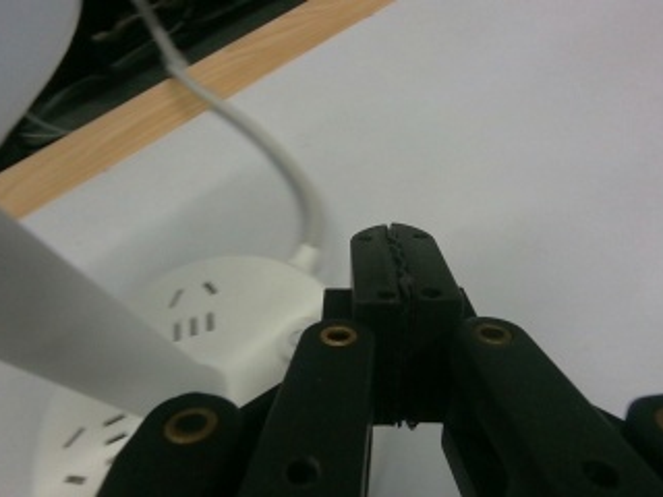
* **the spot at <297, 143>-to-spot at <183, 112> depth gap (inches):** 2.1
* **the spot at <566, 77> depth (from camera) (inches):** 8.9
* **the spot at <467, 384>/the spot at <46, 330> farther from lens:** spot at <46, 330>
